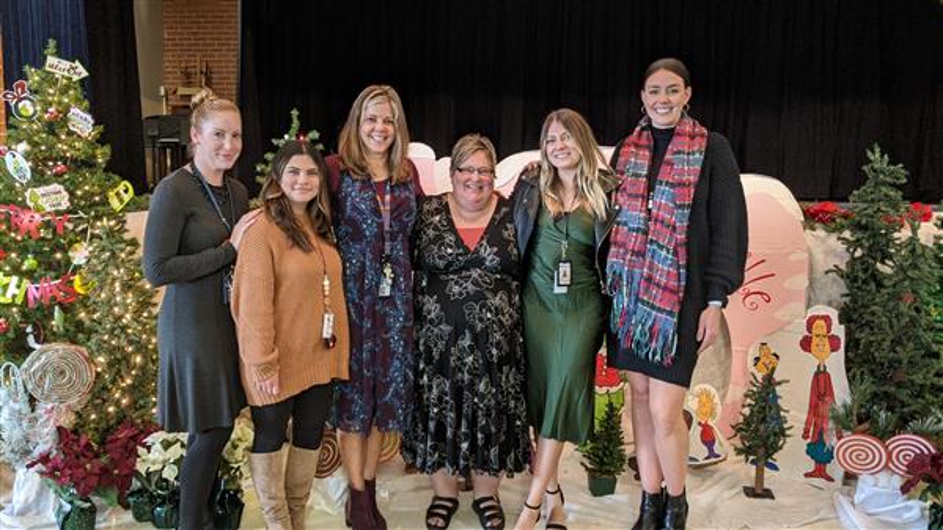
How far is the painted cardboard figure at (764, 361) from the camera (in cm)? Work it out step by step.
Opposite edges: (764, 342), (764, 375)
Actual size ≈ 15.0 cm
Size in the image = 375 - 342 = 33 px
Focal length ≈ 750 px
Depth = focal length * actual size / size in the image = 750 * 15.0 / 33 = 340.9 cm
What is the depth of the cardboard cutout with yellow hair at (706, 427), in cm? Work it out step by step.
Opposite edges: (706, 384), (707, 465)
Actual size ≈ 37.1 cm
Size in the image = sqrt((707 - 706)^2 + (465 - 384)^2) = 81 px
Depth = focal length * actual size / size in the image = 750 * 37.1 / 81 = 343.5 cm
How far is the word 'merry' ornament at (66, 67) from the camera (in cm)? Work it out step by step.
Opposite edges: (44, 63), (88, 73)
Actual size ≈ 18.7 cm
Size in the image = sqrt((88 - 44)^2 + (73 - 63)^2) = 45 px
Depth = focal length * actual size / size in the image = 750 * 18.7 / 45 = 311.7 cm
